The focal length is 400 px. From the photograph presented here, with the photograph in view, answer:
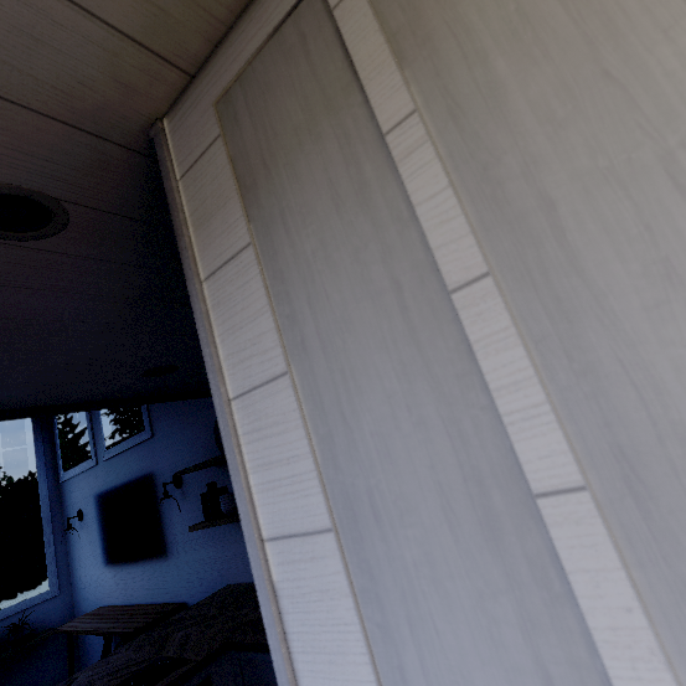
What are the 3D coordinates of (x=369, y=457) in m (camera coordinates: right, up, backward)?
(0.03, -0.14, -0.51)

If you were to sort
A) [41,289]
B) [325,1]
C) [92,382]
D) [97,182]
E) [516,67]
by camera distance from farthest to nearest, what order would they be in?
1. [92,382]
2. [41,289]
3. [97,182]
4. [325,1]
5. [516,67]

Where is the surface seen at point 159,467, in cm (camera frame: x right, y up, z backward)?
(-186, -125, -400)

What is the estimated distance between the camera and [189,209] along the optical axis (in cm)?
73

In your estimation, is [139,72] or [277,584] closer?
[277,584]

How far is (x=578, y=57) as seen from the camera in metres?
0.38

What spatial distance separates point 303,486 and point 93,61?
2.53 ft

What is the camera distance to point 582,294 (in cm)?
38

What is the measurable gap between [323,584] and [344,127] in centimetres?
62

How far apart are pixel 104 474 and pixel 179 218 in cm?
502

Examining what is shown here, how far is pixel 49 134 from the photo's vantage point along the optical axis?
0.74m

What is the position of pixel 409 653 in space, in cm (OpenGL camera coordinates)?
(8, -36, -47)

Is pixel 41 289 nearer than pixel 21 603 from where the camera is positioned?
Yes

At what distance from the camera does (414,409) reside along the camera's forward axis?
1.55 ft

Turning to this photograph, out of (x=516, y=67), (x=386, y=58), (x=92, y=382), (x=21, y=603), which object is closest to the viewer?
(x=516, y=67)

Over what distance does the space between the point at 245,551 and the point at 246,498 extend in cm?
308

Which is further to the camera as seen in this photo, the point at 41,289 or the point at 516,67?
the point at 41,289

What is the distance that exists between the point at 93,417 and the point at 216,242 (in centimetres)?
521

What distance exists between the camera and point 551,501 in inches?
15.1

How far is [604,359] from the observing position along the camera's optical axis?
0.37 metres

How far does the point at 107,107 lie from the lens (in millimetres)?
727

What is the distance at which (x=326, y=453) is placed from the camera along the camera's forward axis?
21.5 inches

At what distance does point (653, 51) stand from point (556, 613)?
515 mm
